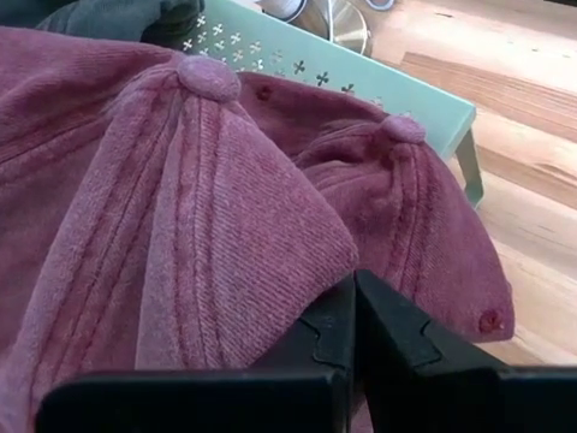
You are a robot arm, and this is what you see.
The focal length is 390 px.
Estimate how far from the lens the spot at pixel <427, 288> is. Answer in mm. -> 115
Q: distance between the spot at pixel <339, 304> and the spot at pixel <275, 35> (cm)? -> 17.0
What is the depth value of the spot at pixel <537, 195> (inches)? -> 10.4
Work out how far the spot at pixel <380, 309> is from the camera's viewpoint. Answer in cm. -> 7.7
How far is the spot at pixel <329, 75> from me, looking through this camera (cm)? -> 18.7
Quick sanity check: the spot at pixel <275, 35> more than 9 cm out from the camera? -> yes
